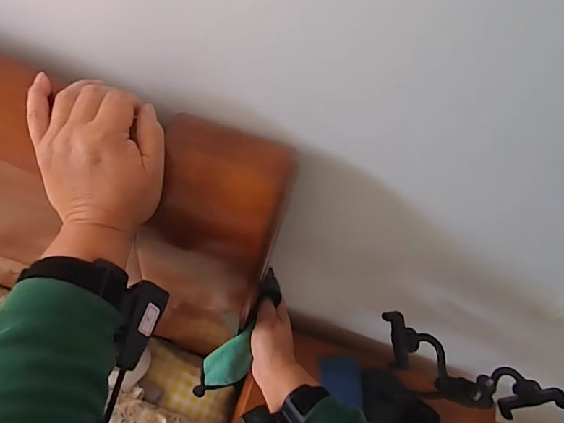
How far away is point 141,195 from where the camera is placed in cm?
32.0

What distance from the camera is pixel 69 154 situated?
30.7cm

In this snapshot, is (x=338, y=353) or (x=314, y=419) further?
(x=338, y=353)

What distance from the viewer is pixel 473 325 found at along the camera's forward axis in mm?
689

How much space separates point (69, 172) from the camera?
1.011 feet

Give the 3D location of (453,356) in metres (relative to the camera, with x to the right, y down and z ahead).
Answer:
(0.350, 0.297, 0.868)

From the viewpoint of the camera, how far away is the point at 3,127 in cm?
34.4

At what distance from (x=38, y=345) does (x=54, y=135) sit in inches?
6.21

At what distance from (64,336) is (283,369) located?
281 mm

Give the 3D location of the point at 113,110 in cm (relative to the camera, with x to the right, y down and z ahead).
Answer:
(-12.6, -7.5, 31.2)

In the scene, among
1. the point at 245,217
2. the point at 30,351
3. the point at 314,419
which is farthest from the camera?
the point at 314,419

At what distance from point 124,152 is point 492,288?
0.52 metres

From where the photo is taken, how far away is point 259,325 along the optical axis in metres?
0.50

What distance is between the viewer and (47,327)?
237 millimetres

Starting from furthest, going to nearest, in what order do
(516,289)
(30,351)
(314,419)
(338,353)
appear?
(338,353)
(516,289)
(314,419)
(30,351)

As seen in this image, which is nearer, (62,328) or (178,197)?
(62,328)

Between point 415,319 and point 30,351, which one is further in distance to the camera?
point 415,319

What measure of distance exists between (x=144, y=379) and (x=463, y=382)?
515 mm

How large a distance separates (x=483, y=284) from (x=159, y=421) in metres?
0.55

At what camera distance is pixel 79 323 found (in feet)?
0.83

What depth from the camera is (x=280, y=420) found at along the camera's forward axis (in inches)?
17.01

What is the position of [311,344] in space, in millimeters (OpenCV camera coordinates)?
(56, 256, 806)

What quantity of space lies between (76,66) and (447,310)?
0.60m
